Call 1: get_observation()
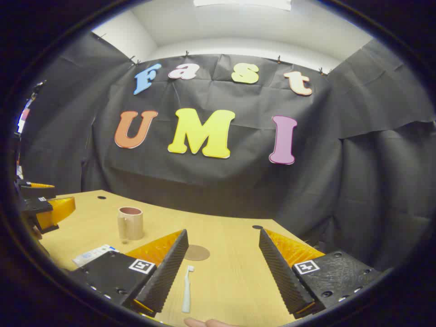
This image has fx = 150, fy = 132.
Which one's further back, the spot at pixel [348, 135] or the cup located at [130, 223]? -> The spot at pixel [348, 135].
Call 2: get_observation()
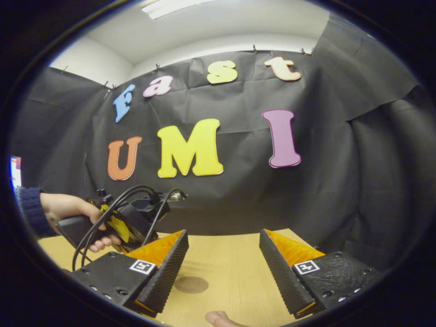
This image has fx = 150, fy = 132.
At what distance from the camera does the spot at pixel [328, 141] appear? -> 53.0 cm.
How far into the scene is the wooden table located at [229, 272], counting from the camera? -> 32.9 cm.
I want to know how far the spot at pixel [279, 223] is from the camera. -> 59.9 cm.
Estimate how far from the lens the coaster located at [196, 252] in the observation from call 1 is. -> 35.2 cm.
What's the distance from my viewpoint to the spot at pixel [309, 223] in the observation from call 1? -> 67.4 cm.
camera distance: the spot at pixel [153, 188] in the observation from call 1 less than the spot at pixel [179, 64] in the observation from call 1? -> Yes.
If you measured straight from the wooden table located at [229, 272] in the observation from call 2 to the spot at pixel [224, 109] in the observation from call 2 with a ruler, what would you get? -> 80.4 cm.
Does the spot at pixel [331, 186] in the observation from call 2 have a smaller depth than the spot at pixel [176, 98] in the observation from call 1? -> Yes.
